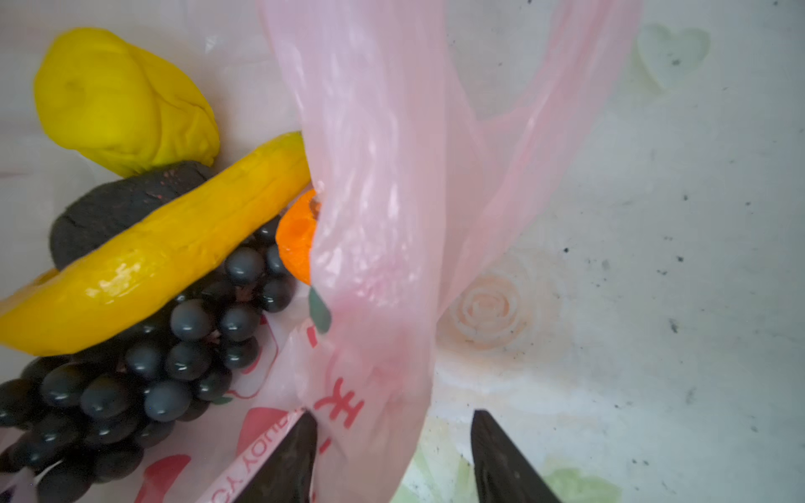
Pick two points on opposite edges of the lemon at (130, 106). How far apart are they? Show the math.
Physical size: about 5.9 cm
Opposite edges: (101, 165), (156, 55)
Apparent size = sqrt((156 - 101)^2 + (165 - 55)^2) = 123 px
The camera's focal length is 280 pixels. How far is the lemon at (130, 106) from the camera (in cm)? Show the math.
Depth = focal length * physical size / apparent size = 280 * 5.9 / 123 = 13.4 cm
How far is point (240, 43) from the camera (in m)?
0.188
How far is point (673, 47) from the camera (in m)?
0.148
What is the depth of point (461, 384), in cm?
15.0
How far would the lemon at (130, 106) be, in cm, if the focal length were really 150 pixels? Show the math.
Depth = focal length * physical size / apparent size = 150 * 5.9 / 123 = 7.2 cm
